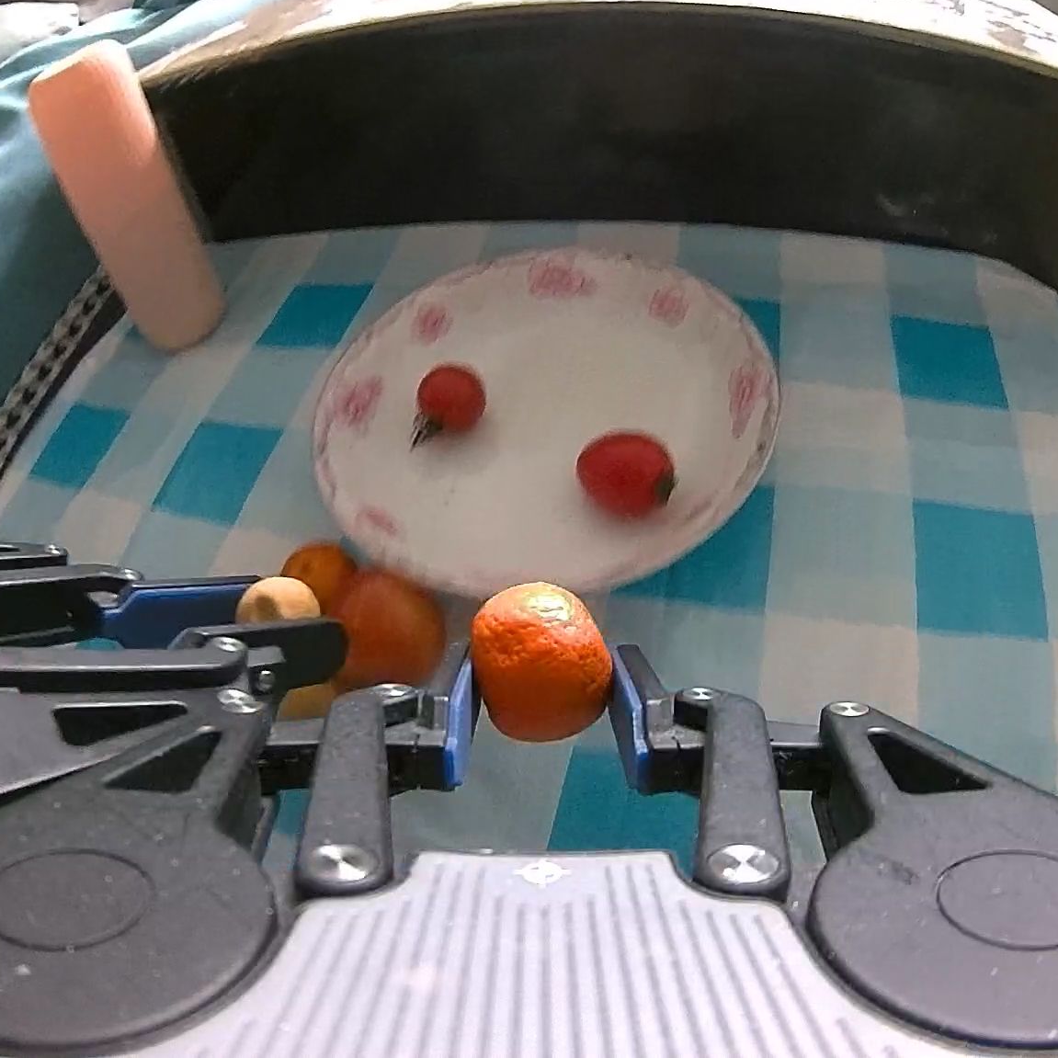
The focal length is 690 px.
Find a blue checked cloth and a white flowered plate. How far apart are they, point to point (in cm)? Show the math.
Blue checked cloth: at (938, 553), depth: about 22.7 cm
White flowered plate: at (580, 342), depth: about 30.4 cm
Gap in the image plane: about 16.1 cm
Depth gap = 30.4 - 22.7 = 7.7 cm
Total distance = sqrt(gap in the image plane^2 + depth gap^2) = sqrt(16.1^2 + 7.7^2) = 17.8 cm
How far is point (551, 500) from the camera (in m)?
0.259
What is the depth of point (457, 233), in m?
0.382
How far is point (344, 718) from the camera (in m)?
0.088
